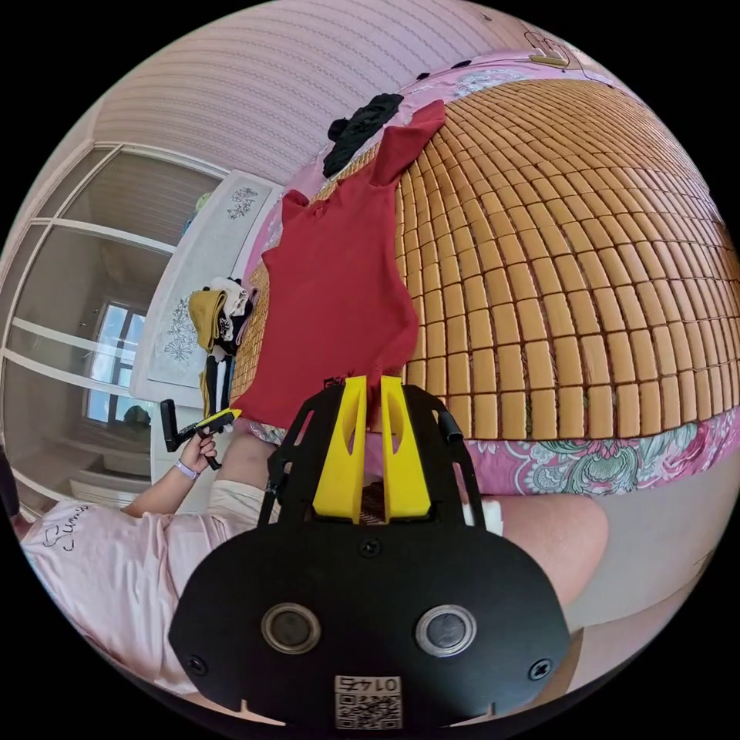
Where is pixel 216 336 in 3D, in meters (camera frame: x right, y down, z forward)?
(-0.682, -0.180, 0.799)

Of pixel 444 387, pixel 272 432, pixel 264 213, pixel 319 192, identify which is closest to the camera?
pixel 444 387

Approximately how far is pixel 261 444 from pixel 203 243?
1.484 metres

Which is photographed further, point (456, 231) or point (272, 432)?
point (272, 432)

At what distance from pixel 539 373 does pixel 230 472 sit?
0.702m

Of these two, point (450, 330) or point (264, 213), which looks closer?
point (450, 330)

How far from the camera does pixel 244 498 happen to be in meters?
0.427

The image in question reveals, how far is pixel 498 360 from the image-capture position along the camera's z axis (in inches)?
7.24

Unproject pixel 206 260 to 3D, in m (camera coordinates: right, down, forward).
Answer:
(-1.121, -0.799, 1.092)

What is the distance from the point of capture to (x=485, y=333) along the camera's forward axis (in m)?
0.196

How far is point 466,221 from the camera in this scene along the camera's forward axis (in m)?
0.226

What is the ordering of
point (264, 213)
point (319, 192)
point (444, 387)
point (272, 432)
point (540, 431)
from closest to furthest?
point (540, 431) → point (444, 387) → point (272, 432) → point (319, 192) → point (264, 213)

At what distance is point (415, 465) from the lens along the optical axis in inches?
2.78

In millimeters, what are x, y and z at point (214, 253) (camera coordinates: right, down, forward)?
(-1092, -860, 1128)

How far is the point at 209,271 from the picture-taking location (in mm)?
1109

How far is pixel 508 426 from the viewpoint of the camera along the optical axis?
0.545 feet

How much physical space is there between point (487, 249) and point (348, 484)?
10.55 inches

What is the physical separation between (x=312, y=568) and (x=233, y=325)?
102.0 cm

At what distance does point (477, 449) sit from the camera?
188 mm

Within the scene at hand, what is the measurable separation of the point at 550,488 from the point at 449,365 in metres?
0.165

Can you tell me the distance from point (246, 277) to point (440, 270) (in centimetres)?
142.9

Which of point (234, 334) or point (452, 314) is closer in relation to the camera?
point (452, 314)

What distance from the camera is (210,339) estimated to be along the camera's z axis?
791 millimetres
